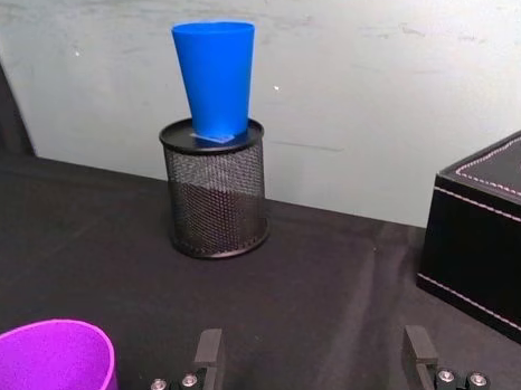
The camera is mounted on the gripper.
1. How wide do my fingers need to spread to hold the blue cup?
0.050 metres.
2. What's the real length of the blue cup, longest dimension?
0.095 metres.
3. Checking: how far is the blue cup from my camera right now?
0.311 metres.
